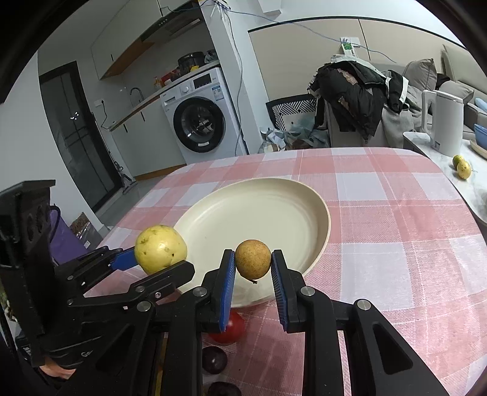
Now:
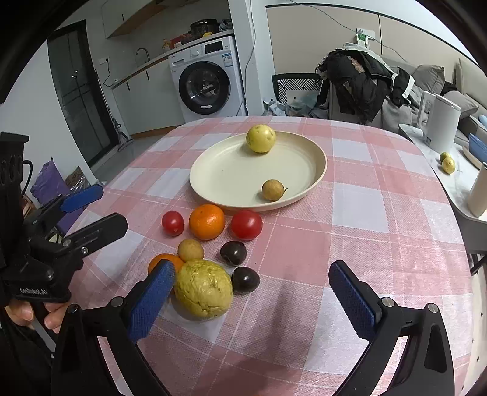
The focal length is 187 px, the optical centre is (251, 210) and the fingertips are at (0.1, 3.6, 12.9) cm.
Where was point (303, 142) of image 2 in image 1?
[299, 190]
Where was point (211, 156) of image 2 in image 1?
[192, 218]
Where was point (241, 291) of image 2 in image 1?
out of view
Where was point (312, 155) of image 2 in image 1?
[312, 208]
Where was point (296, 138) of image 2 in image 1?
[291, 185]
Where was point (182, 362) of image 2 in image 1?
out of view
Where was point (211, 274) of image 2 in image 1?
out of view
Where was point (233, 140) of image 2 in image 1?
[217, 196]
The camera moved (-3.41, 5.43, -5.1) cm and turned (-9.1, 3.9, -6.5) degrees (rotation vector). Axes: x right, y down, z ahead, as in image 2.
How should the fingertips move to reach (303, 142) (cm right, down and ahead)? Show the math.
In image 1: (299, 190)
Lens distortion: too large to triangulate
Estimated depth ~ 28.4 cm
Right of the camera ~ 8.4 cm
Down from the camera ~ -11.1 cm
From the fingertips = (right, down, depth) - fingertips = (8.4, -11.1, 28.4) - (0.1, 3.6, 12.9) = (8.3, -14.7, 15.5) cm
Would closing now pinch that exact spot? no
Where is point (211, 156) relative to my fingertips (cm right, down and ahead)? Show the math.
In image 1: (192, 218)
Lens distortion: small
Without the rotation = (192, 218) rotated by (9.1, -3.9, 6.5) degrees = (178, 180)
Disparity in x = 178 - 211 = -33 px
Pixels from centre = 178 - 251 = -73 px
Depth = (focal length * move right - pixels from centre * move ahead) / disparity = (187 * (-3.41) - (-73) * (-5.1)) / (-33) = (-637.67 - 372.3) / (-33) = -1009.97 / (-33) = 30.6 cm
Right of the camera ~ -6.9 cm
Down from the camera ~ -9.3 cm
From the fingertips = (right, down, depth) - fingertips = (-6.9, -9.3, 30.6) - (0.1, 3.6, 12.9) = (-7.0, -12.9, 17.7) cm
Would closing now pinch that exact spot? no
